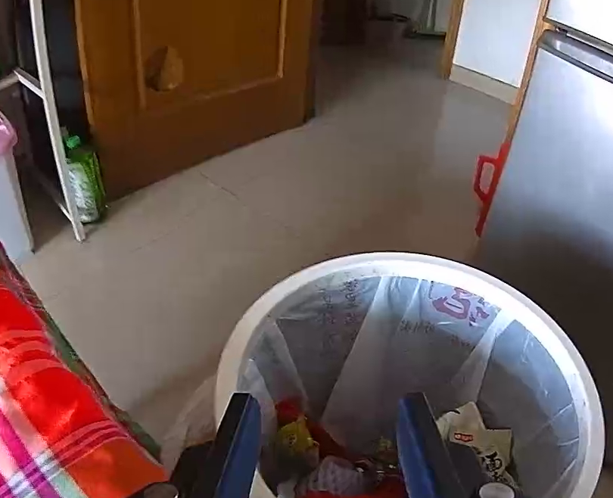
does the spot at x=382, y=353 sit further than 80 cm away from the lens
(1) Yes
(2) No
(2) No

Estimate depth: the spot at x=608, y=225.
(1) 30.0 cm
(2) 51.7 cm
(2) 51.7 cm

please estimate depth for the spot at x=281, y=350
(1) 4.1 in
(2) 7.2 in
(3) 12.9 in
(3) 12.9 in

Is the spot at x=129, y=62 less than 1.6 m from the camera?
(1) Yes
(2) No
(1) Yes

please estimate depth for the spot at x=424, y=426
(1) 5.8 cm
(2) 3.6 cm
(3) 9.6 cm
(3) 9.6 cm

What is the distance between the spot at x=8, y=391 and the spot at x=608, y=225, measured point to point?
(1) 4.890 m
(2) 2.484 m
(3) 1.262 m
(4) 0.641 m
(4) 0.641 m

